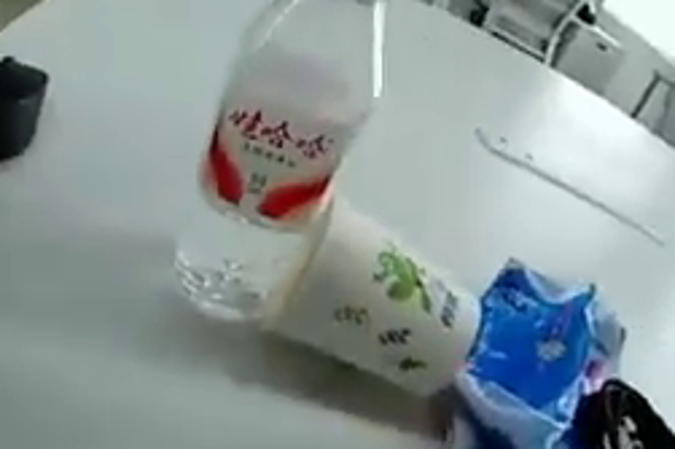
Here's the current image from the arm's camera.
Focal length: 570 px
- the paper cup at pixel <361, 299> aperture needed: 52 millimeters.
